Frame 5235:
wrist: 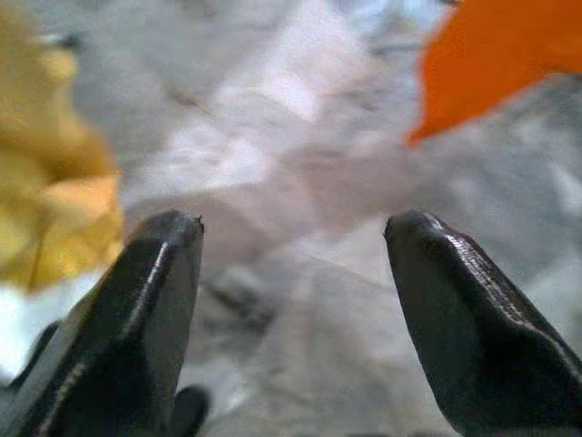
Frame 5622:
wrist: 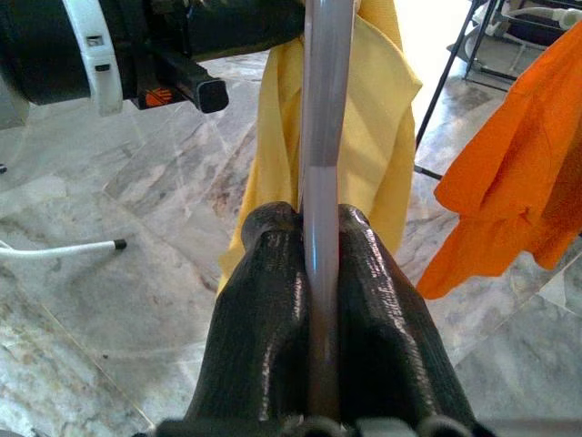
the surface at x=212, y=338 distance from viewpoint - 6cm
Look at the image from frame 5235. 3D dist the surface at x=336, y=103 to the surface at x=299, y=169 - 20cm
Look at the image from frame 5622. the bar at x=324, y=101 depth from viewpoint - 7cm
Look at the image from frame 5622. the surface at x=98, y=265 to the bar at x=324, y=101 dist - 101cm
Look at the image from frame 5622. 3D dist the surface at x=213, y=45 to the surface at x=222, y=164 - 104cm
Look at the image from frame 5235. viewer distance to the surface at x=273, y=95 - 89cm
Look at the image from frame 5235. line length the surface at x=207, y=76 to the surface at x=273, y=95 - 17cm
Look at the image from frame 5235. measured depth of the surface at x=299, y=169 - 85cm
